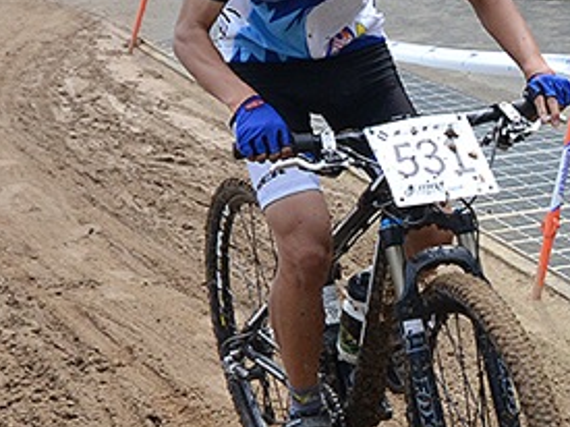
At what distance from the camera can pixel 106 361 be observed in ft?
21.3

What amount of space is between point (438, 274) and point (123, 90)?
7915 millimetres

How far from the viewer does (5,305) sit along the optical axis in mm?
7299

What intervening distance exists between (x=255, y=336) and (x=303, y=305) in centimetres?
74

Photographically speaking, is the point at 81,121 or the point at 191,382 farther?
the point at 81,121

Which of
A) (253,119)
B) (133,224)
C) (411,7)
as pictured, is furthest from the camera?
(411,7)

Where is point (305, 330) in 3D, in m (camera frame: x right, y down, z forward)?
(0.06, 0.33, 4.58)

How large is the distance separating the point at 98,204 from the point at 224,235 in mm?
3371

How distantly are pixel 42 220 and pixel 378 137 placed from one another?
4.84m

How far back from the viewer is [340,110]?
4795 millimetres

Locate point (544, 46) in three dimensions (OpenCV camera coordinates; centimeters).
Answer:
(202, -131, 1248)

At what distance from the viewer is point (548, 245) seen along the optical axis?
6745mm

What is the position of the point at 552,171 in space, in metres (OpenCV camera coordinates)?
(1.49, -0.24, 8.90)

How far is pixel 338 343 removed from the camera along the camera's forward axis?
15.5 ft

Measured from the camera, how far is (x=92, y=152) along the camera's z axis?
9970 millimetres

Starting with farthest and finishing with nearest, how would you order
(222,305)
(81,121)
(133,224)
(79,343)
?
1. (81,121)
2. (133,224)
3. (79,343)
4. (222,305)

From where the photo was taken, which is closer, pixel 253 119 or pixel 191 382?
pixel 253 119

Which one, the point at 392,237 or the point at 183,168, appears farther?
the point at 183,168

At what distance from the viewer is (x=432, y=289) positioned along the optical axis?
159 inches

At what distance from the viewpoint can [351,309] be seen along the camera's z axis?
463 cm

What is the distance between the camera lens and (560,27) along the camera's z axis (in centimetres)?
1324

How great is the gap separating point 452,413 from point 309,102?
1129mm

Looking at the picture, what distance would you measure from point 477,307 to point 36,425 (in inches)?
101
